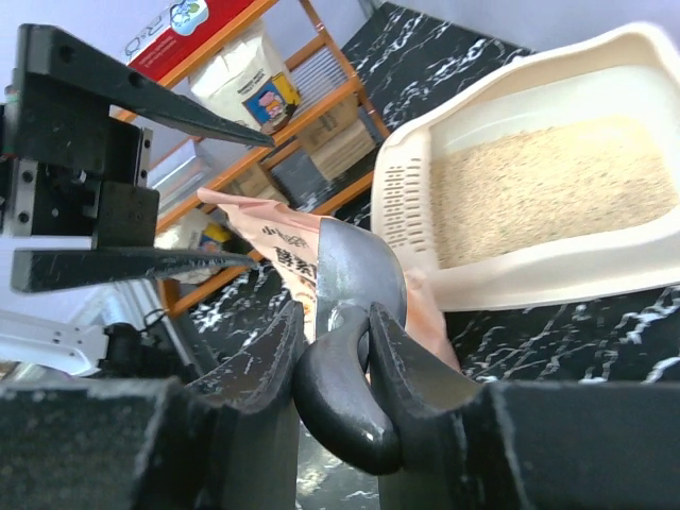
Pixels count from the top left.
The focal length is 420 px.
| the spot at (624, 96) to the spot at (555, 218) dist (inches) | 7 |
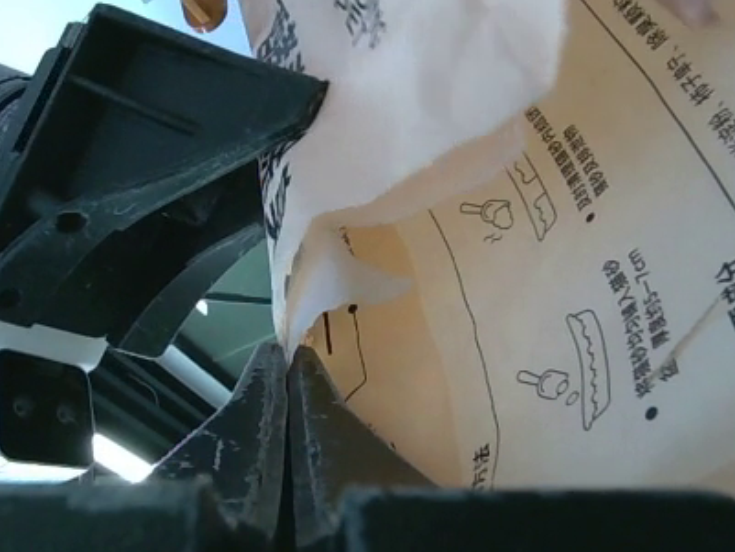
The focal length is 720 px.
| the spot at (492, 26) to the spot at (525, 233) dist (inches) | 2 |
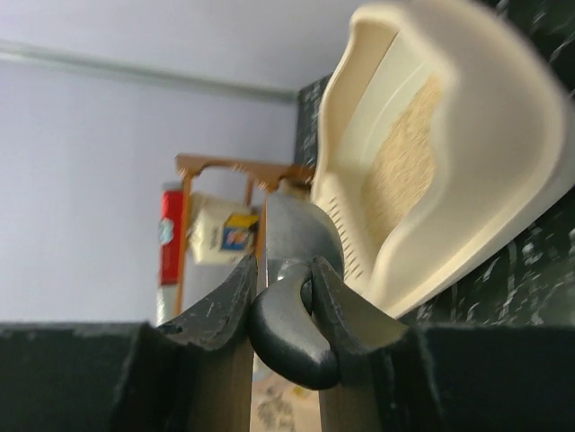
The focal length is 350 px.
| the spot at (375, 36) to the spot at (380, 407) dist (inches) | 17 |
